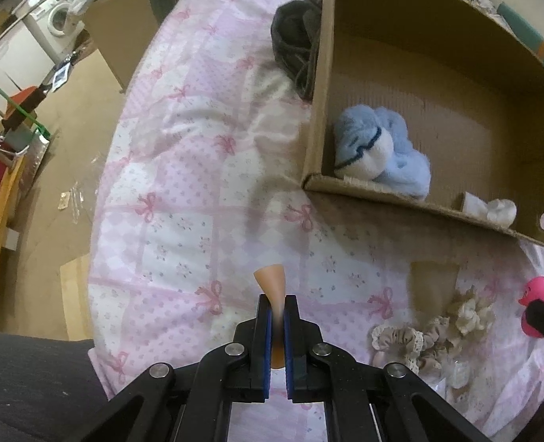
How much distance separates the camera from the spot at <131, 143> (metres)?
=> ~0.228 metres.
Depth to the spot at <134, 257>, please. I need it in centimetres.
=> ~16.7 centimetres.
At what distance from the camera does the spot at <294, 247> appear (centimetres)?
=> ~16.5 centimetres.
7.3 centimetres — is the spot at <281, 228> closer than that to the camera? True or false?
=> False.
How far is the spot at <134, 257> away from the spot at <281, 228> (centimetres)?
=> ~11.6 centimetres.
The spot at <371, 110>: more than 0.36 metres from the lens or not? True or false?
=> False.
